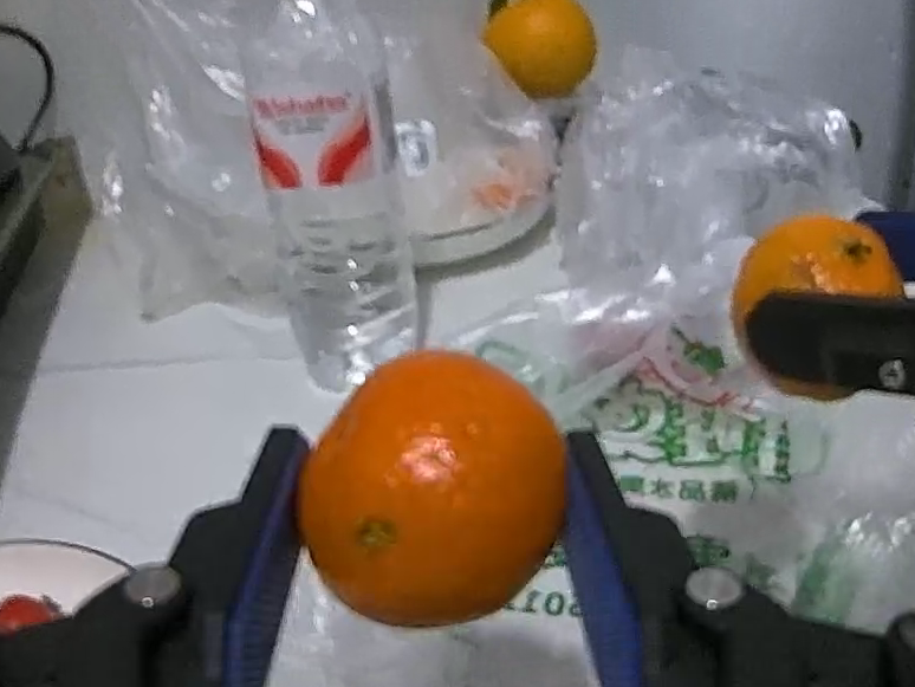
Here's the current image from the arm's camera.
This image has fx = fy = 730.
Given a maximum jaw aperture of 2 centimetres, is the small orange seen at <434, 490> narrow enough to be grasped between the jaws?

Nope

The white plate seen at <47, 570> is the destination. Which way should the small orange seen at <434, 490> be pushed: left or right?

Left

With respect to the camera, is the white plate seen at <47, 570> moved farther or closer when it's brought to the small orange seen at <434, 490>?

Closer

